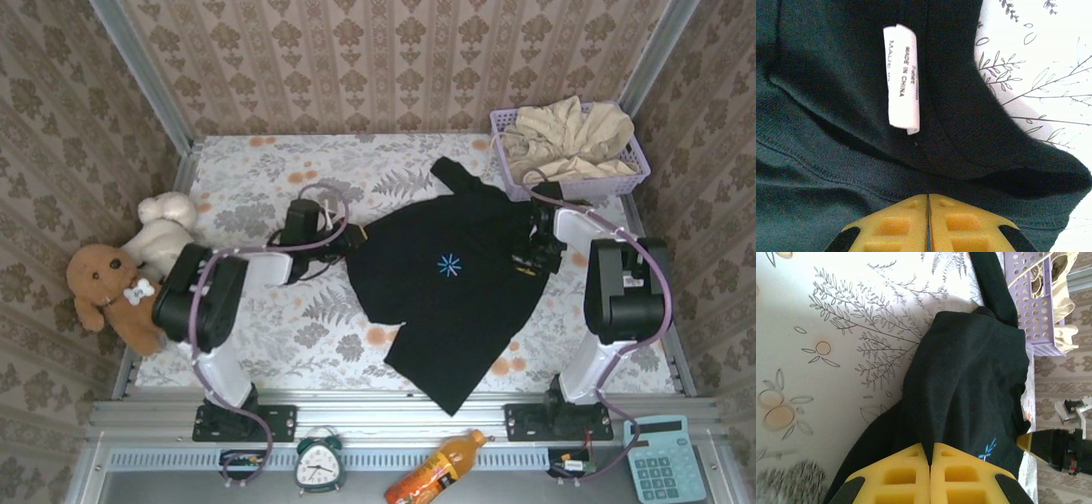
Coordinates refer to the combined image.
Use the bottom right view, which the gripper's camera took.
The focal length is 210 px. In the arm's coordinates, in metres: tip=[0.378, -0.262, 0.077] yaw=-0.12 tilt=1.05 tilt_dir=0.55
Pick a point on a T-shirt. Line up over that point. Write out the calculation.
T-shirt: pixel (966, 388)
Spot straight below the gripper: (852, 440)
Offset right in the image ≈ 0.123 m
Offset up in the image ≈ 0.037 m
Image right, in the arm's axes = (cos(yaw), sin(yaw)) = (cos(-0.12), sin(-0.12)) = (0.993, -0.120)
Image up, in the arm's axes = (-sin(yaw), cos(yaw)) = (0.120, 0.993)
Move = offset right · image right + offset up · image up = 0.123 · (0.993, -0.120) + 0.037 · (0.120, 0.993) = (0.127, 0.022) m
Goal = tip + move = (0.378, -0.262) + (0.127, 0.022) = (0.505, -0.240) m
Distance to move = √(0.127² + 0.022²) = 0.129 m
Lined up to begin with (within 0.02 m)? 0.129 ≥ 0.02, so no
